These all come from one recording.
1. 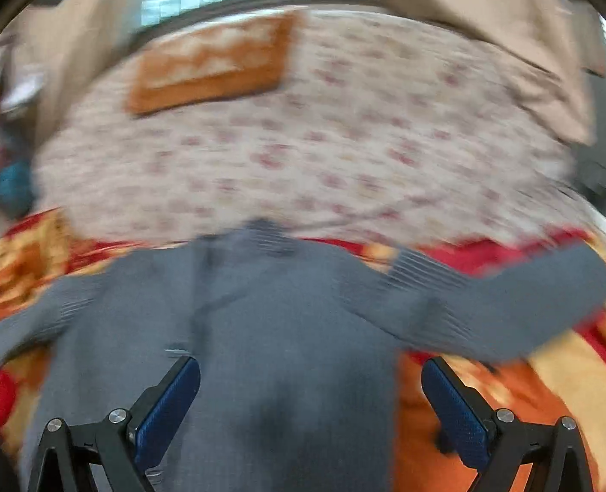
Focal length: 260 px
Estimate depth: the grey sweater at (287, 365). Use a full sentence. The depth of the grey sweater at (287, 365) is 0.221 m.
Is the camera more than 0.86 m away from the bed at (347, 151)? no
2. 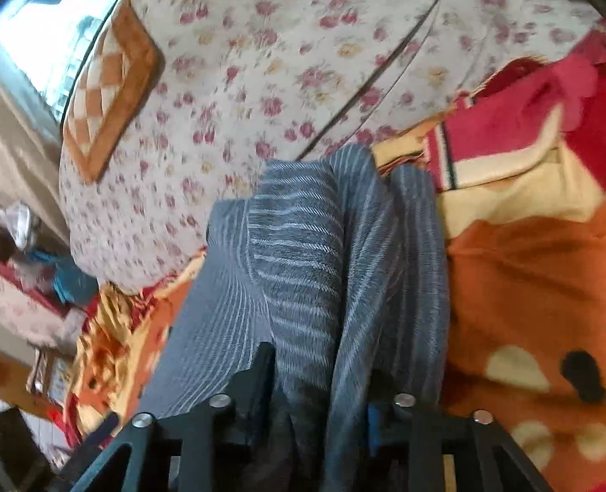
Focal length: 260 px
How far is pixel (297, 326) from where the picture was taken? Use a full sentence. The scene depth at pixel (297, 326) is 0.097 m.
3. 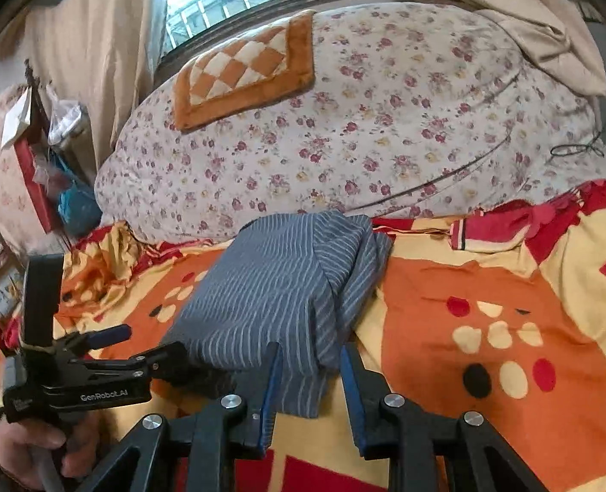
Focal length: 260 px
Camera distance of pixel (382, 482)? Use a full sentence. Seen from the camera, pixel (382, 482) lies at a depth of 0.128 m.
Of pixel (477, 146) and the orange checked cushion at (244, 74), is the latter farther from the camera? yes
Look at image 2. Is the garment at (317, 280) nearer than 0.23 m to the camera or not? yes
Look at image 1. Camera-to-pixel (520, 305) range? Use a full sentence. The depth of pixel (520, 305) is 0.251 m.
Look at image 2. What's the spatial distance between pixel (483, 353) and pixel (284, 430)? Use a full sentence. In the real scene, pixel (483, 353) and pixel (284, 430) are separated by 0.098 m, point to point.
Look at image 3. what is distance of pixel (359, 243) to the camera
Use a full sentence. Pixel (359, 243) is at a depth of 0.327 m.
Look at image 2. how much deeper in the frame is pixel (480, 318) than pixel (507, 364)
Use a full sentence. From the camera, pixel (480, 318) is more distant than pixel (507, 364) by 0.025 m.
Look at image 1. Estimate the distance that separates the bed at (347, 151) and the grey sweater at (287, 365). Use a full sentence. The direct distance between the bed at (347, 151) and the grey sweater at (287, 365) works out to 0.397 m.
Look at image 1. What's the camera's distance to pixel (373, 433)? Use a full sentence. From where the picture was taken, pixel (373, 433) is about 0.149 m away.
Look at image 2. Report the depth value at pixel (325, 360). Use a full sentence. The distance between the lens and pixel (325, 360) is 0.088 m.
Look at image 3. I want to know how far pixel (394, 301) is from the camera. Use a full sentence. The camera sees pixel (394, 301) at a depth of 0.282 m.
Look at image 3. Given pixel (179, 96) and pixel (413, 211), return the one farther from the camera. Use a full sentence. Of the pair pixel (179, 96) and pixel (413, 211), the one farther out is pixel (179, 96).
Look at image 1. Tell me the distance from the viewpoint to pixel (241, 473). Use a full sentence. From the look of it, pixel (241, 473) is 0.132 m from the camera.
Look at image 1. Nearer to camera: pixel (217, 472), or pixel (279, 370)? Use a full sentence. The nearer to the camera, of pixel (217, 472) and pixel (279, 370), is pixel (217, 472).
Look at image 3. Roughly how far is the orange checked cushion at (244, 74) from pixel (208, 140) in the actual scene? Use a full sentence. The estimated distance from pixel (208, 140) to the orange checked cushion at (244, 74) is 0.198 m.
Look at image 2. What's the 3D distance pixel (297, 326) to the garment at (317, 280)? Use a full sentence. distance from pixel (297, 326) to the garment at (317, 280) is roughly 0.020 m
